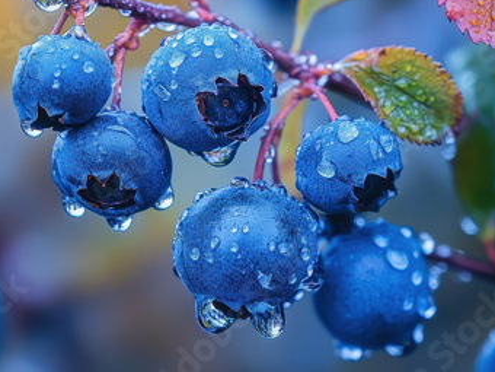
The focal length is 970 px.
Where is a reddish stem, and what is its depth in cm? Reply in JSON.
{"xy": [275, 132], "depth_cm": 9.9}
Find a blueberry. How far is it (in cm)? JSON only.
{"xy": [246, 254], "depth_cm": 8.7}
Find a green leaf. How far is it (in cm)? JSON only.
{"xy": [406, 91], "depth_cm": 10.1}
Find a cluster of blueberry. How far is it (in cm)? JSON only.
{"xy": [238, 215], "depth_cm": 8.9}
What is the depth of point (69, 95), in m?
0.088
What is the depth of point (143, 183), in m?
0.091
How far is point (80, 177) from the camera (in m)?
0.091
